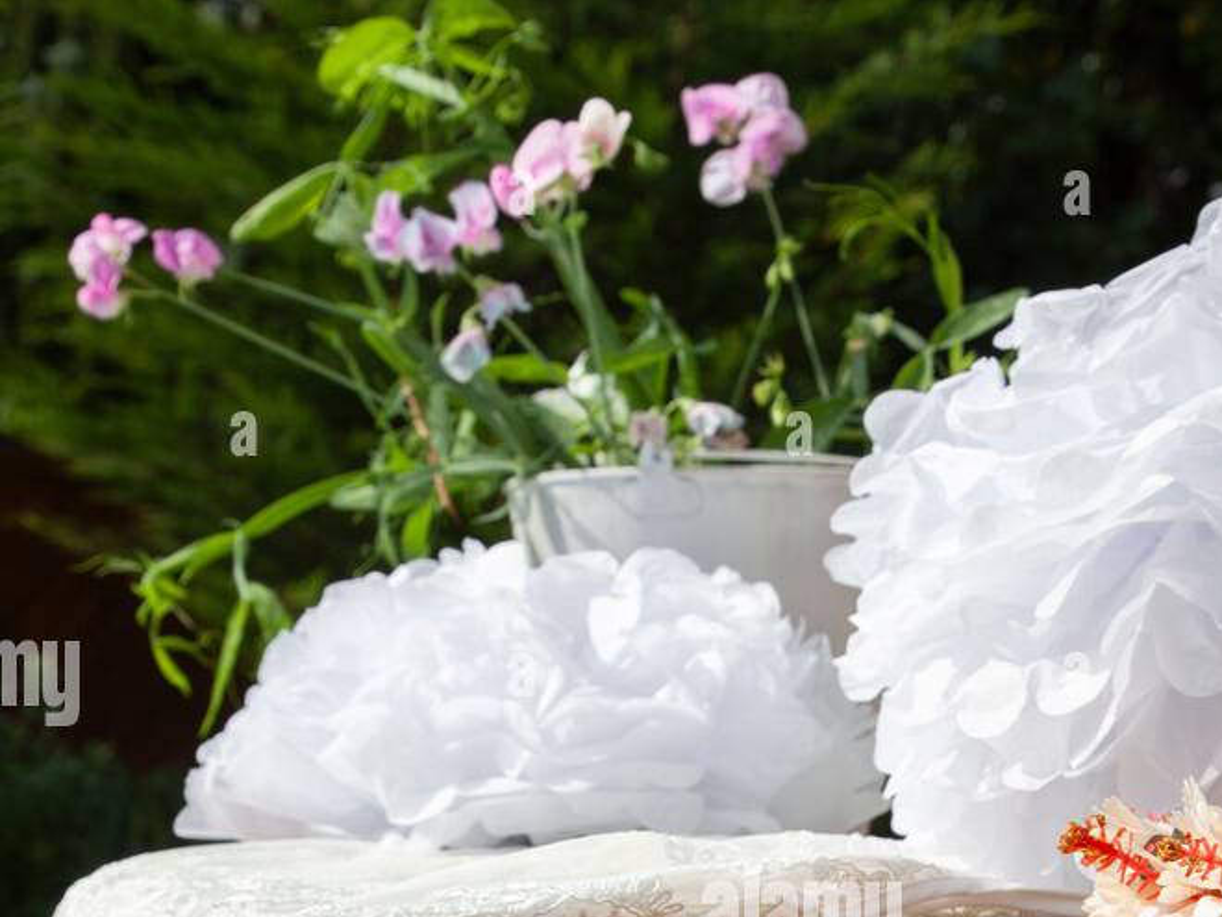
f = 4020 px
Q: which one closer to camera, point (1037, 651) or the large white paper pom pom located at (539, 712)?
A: Should be point (1037, 651).
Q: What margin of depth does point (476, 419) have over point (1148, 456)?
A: Point (476, 419) is 0.58 meters farther back.
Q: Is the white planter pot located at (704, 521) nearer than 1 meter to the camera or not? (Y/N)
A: N
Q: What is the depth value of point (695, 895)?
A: About 1.31 meters.
